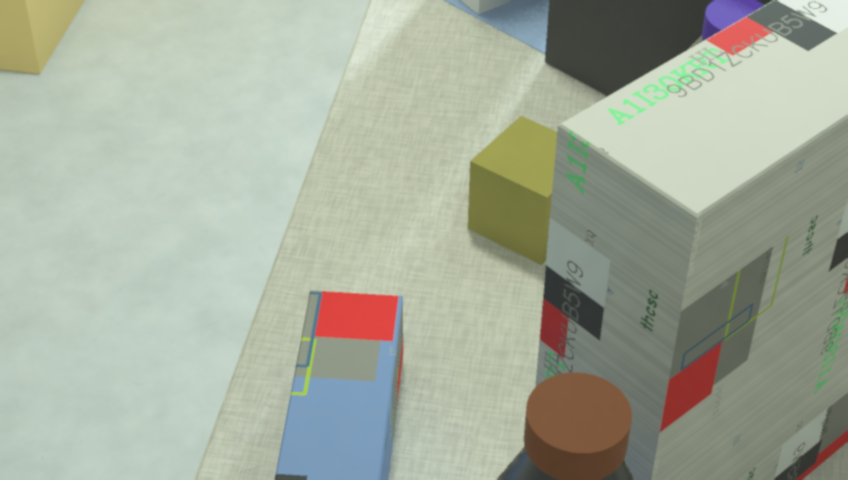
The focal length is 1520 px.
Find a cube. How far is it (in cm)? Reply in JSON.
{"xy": [514, 189], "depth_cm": 69.9}
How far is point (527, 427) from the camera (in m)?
0.428
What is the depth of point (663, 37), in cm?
76.2
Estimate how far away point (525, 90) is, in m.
0.818
